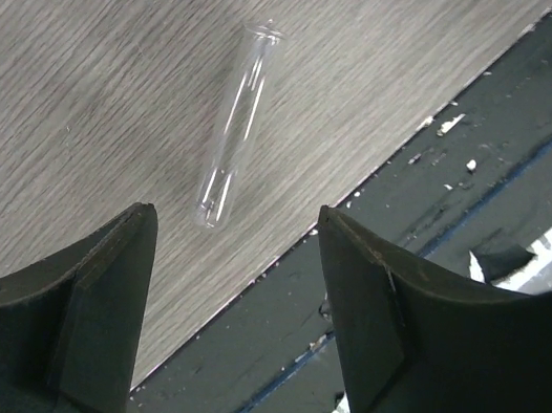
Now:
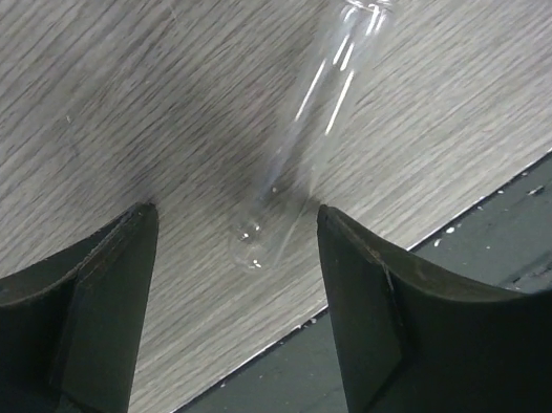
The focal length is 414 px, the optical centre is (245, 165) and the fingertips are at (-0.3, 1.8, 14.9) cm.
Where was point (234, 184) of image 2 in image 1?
[192, 169]
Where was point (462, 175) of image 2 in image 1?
[358, 151]
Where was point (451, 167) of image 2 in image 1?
[350, 146]
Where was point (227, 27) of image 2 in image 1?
[178, 56]
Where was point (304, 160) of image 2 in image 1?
[242, 148]
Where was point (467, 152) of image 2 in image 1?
[359, 134]
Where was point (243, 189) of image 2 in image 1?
[200, 172]
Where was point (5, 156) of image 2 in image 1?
[21, 160]
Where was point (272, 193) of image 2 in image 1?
[221, 174]
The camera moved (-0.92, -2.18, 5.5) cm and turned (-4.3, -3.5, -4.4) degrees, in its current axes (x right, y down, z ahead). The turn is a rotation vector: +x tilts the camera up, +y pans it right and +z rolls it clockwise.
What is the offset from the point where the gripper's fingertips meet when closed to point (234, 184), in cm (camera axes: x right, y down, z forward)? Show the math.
Match in image 1: (192, 169)
Lens distortion: small
With the camera's turn undone = (192, 169) rotated by (4.3, 3.5, 4.4) degrees = (218, 135)
Parallax in y = 135 - 184 = -49 px
Pixels from centre = 135 - 165 = -30 px
Depth = (focal length * move down - pixels from centre * move ahead) / parallax = (414 * (-2.18) - (-30) * 5.5) / (-49) = (-902.52 - (-165)) / (-49) = -737.52 / (-49) = 15.1 cm
Right of the camera = (x - centre x) * depth / focal length = (234 - 245) * 15.1 / 414 = -0.4 cm
Down from the camera = (y - centre y) * depth / focal length = (184 - 165) * 15.1 / 414 = 0.7 cm
Offset = (right, down, depth) - fingertips = (-0.4, 0.7, 15.1) - (-0.3, 1.8, 14.9) = (-0.1, -1.1, 0.2) cm
Would closing now pinch that exact spot? maybe
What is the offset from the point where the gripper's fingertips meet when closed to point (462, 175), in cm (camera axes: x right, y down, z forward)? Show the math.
Match in image 1: (358, 151)
Lens distortion: small
With the camera's turn undone = (358, 151) rotated by (4.3, 3.5, 4.4) degrees = (388, 129)
Parallax in x = 388 - 462 = -74 px
Pixels from centre = 388 - 245 = 143 px
Depth = (focal length * move right - pixels from centre * move ahead) / parallax = (414 * (-0.92) - 143 * 5.5) / (-74) = (-380.88 - 786.5) / (-74) = -1167.38 / (-74) = 15.8 cm
Right of the camera = (x - centre x) * depth / focal length = (462 - 245) * 15.8 / 414 = 8.3 cm
Down from the camera = (y - centre y) * depth / focal length = (175 - 165) * 15.8 / 414 = 0.4 cm
Offset = (right, down, depth) - fingertips = (8.3, 0.4, 15.8) - (-0.3, 1.8, 14.9) = (8.6, -1.4, 0.9) cm
Would closing now pinch that exact spot? no
